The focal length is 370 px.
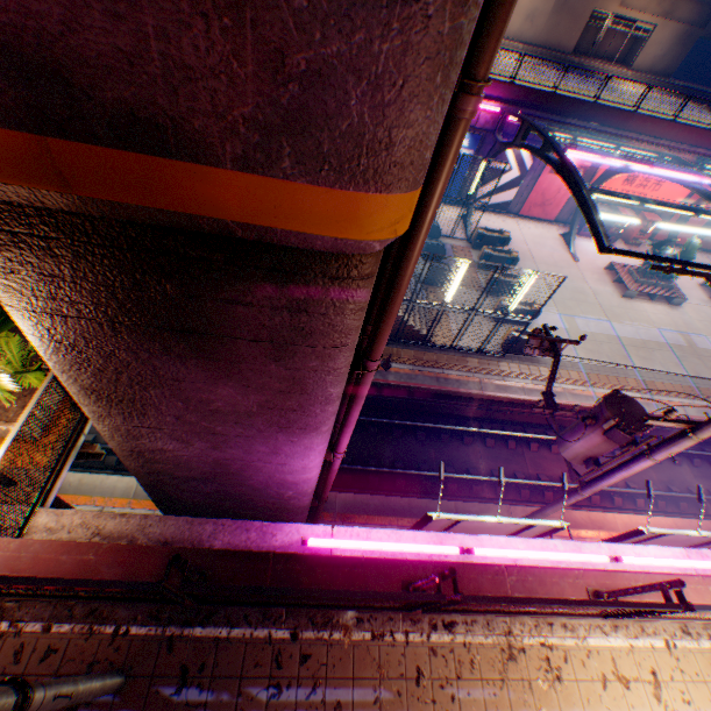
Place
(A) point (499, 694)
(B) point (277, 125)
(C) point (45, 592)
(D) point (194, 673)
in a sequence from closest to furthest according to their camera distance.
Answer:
(B) point (277, 125) → (C) point (45, 592) → (D) point (194, 673) → (A) point (499, 694)

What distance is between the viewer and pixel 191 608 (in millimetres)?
4877

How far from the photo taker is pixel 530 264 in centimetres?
2239

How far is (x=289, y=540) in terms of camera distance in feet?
17.6

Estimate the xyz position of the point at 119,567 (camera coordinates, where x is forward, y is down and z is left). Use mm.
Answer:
(4206, 2364, 2639)

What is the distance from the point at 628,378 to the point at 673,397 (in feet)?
6.96

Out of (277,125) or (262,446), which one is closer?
(277,125)

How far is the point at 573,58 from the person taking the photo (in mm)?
33809

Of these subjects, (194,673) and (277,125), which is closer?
(277,125)

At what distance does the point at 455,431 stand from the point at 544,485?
12.9ft

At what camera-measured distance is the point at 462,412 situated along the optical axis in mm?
16352

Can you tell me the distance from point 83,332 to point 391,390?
13123 mm

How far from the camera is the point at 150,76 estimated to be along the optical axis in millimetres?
1689

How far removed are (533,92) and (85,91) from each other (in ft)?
81.4

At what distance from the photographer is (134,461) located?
5.46 meters

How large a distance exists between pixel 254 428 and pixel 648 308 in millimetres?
25498

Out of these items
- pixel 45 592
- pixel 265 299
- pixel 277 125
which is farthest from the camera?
pixel 45 592

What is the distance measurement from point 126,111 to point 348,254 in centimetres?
140

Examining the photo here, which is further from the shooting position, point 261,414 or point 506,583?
point 506,583

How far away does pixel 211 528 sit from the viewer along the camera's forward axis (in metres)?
5.28

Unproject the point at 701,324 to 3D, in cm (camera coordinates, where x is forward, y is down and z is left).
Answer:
(2180, -185, -2029)

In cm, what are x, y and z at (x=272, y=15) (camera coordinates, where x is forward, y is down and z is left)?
(152, -141, 34)

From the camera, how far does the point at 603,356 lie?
728 inches
